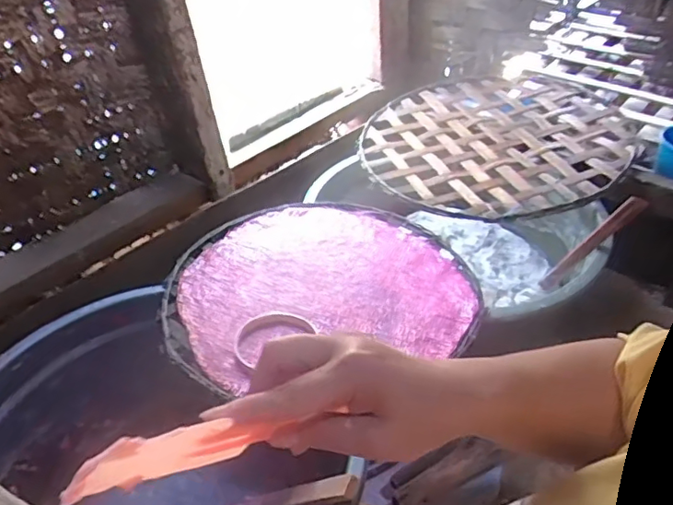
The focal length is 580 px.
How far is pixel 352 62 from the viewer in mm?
1572

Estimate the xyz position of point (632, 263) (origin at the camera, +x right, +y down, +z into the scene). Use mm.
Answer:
(440, 16, 869)

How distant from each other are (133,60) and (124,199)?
21.9cm

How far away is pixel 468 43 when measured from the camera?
1.099 m

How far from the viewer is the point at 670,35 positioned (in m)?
0.840

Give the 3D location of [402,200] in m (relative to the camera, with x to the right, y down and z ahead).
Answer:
(0.096, -0.075, 0.849)

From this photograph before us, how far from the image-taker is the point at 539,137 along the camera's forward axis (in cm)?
91.1

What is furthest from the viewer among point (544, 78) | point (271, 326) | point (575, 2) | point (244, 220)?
point (544, 78)

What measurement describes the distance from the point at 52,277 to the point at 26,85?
261 mm

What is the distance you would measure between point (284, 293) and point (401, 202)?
0.256 m

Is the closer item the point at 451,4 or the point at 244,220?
the point at 244,220

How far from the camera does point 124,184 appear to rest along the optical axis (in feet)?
3.076

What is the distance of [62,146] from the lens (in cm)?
84.8

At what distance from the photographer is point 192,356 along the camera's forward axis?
60.6 cm

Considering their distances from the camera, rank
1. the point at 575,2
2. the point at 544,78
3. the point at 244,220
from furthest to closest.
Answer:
the point at 544,78 > the point at 575,2 > the point at 244,220

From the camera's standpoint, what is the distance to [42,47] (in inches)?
30.41

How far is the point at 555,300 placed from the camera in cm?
66.2

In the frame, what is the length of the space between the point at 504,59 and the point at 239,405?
1.048 m

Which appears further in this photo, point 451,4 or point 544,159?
point 451,4

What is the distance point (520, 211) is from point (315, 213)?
0.276 meters

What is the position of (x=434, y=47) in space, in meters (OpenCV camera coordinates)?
(0.190, -0.399, 1.140)

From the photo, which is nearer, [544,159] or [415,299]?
[415,299]

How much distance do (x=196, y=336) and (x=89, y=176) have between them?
406 mm
